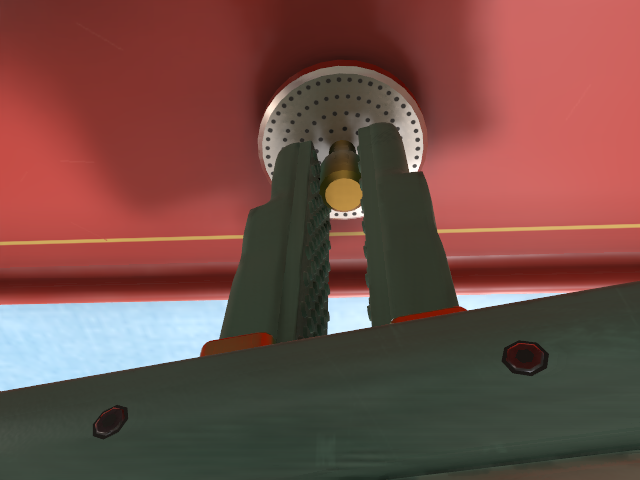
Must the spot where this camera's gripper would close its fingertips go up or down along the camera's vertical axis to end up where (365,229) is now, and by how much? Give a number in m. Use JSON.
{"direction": "down", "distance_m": 0.019}

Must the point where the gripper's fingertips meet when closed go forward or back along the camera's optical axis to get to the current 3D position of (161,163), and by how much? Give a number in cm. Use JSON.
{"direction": "forward", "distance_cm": 2.0}

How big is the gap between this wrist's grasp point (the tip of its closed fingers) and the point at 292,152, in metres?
0.02

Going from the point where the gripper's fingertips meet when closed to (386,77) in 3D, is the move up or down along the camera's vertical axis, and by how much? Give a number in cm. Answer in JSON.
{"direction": "up", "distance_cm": 2.3}

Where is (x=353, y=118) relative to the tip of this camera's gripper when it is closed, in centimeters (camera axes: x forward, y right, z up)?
(0.0, 0.3, 1.3)

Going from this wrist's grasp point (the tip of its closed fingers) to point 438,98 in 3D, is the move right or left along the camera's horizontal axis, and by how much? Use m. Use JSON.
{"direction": "right", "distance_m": 0.028}

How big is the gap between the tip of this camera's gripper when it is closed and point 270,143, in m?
0.02

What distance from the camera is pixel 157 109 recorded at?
16.0 cm

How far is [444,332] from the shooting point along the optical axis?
0.06 meters

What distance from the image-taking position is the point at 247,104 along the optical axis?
15.8 cm

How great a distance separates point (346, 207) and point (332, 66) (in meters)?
0.04

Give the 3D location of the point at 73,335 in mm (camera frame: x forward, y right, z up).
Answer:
(230, -106, -41)

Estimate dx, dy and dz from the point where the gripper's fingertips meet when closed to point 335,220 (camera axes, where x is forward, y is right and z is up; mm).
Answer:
(31, -1, -15)

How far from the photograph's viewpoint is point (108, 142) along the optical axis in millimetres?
167

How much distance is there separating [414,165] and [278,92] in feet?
0.15

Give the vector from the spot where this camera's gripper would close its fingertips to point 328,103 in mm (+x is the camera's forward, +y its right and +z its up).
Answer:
(-2, -4, 17)

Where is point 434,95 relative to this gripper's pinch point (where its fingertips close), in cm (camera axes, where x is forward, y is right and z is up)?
(0.4, 2.7, 2.0)

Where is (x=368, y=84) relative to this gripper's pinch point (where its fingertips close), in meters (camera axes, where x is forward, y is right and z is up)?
(-0.006, 0.007, 0.021)

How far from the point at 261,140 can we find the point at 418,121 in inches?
1.79

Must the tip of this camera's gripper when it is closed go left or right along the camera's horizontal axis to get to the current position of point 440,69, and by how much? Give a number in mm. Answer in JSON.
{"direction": "right", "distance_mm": 27}
